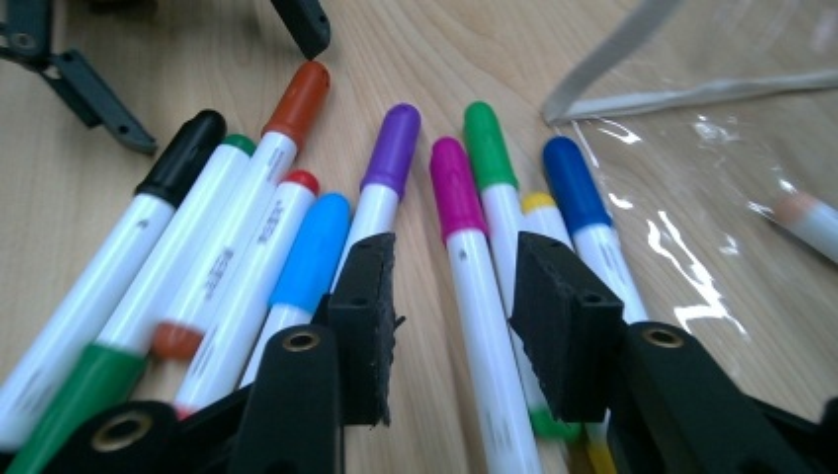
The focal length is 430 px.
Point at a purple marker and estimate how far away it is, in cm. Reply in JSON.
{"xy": [382, 182], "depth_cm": 15.9}
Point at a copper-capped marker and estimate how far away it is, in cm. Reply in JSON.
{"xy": [291, 121], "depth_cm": 17.1}
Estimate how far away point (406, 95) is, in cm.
20.5
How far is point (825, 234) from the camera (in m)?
0.175
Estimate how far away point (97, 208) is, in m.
0.163
